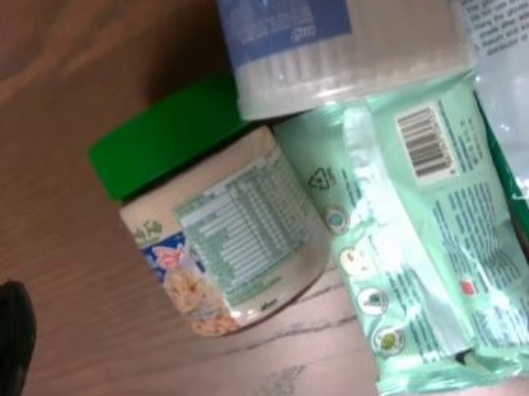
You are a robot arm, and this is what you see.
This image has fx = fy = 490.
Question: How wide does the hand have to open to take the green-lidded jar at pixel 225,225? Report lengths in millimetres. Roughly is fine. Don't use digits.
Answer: Sixty-one millimetres.

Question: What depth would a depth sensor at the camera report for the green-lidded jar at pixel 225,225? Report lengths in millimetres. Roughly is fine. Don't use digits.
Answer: One hundred sixty-five millimetres.

